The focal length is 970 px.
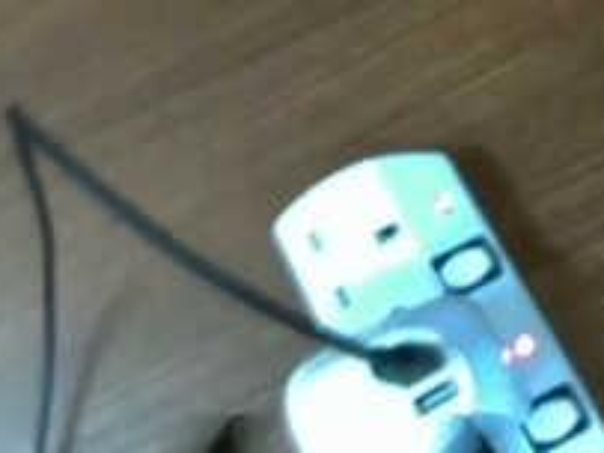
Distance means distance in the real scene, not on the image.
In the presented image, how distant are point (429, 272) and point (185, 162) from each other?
0.391ft

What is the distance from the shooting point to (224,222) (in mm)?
382

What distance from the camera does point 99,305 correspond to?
1.293 feet

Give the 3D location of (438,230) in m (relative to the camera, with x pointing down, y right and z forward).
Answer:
(0.001, 0.047, 0.329)

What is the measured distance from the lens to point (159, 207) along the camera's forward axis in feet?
1.290

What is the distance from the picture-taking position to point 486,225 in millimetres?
329

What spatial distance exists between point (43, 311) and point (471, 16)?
0.208 metres

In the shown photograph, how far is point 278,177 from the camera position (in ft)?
1.238

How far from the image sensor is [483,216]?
332 mm

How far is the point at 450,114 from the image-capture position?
0.357 m

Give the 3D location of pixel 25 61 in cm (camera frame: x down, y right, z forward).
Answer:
(-7.4, -12.2, 42.8)

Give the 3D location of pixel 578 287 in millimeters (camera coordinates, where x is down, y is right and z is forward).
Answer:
(20, 95, 332)

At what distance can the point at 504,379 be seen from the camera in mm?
284

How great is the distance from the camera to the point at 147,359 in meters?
0.383
